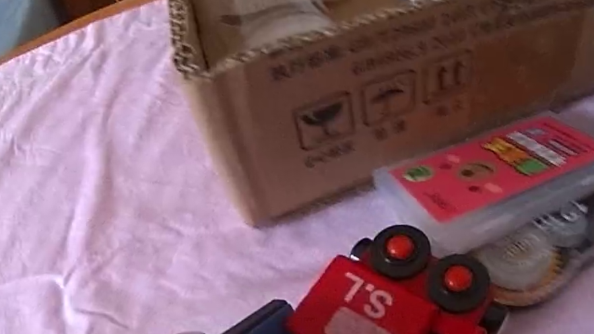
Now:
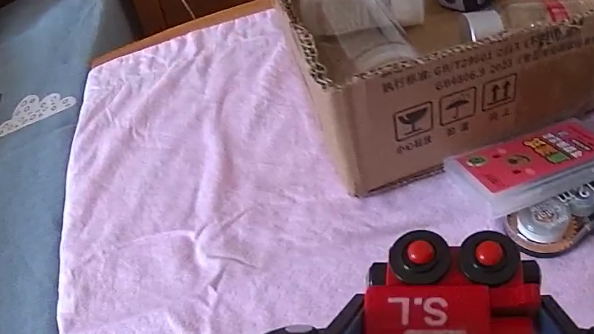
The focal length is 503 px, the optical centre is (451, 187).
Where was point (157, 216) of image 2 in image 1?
[26, 254]
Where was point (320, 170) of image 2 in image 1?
[214, 189]
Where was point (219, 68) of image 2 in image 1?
[115, 64]
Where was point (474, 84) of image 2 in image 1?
[411, 66]
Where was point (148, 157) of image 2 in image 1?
[25, 178]
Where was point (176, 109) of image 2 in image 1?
[61, 116]
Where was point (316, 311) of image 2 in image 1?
out of view
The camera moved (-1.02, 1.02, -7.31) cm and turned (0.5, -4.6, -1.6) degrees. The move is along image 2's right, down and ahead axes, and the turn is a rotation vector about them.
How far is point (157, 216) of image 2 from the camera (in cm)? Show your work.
In image 1: (26, 254)
Lens distortion: too large to triangulate
Depth ≈ 25.3 cm
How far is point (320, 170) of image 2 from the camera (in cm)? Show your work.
In image 1: (214, 189)
Lens distortion: too large to triangulate
Depth ≈ 27.7 cm
